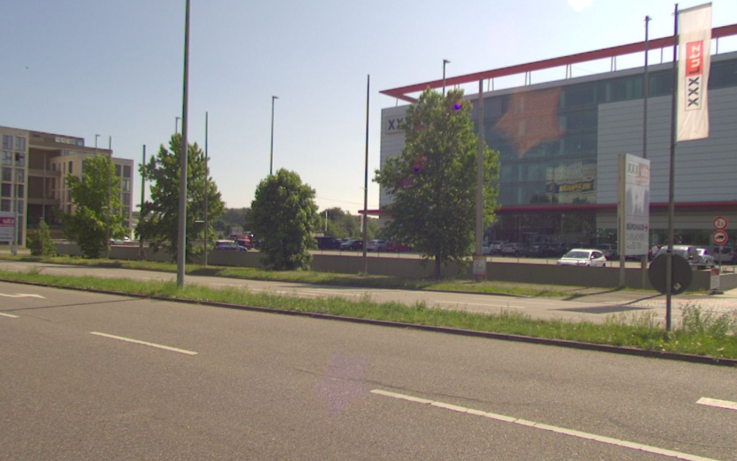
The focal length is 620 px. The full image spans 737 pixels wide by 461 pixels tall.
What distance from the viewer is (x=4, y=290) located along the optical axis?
19.4 metres

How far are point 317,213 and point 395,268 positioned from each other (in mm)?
6482

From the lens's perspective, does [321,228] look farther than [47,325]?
Yes

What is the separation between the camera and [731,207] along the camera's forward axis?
70.4 meters

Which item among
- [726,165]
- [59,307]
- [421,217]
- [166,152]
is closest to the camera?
[59,307]

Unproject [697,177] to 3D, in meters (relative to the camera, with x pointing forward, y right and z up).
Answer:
(78.00, 41.41, 6.51)

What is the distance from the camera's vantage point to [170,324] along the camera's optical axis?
1101 centimetres

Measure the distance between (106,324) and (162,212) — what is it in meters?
40.6

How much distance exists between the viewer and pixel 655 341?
792cm

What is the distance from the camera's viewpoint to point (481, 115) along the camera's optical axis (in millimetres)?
29941

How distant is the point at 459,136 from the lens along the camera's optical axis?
1240 inches

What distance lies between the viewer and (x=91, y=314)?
12611mm

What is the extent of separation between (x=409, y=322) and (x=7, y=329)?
6880mm

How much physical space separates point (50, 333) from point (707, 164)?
8283 centimetres

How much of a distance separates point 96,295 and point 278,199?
23595mm

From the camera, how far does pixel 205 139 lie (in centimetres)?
4636

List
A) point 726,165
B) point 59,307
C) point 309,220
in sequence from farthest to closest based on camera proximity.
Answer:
point 726,165
point 309,220
point 59,307

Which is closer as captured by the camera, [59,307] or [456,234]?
[59,307]

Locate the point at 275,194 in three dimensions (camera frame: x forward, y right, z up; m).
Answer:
(40.58, -6.14, 2.31)

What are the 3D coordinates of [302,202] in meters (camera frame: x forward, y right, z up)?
(41.46, -4.47, 1.85)

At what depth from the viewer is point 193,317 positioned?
11877 millimetres

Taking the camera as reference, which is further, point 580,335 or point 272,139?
point 272,139

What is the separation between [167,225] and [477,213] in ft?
94.9
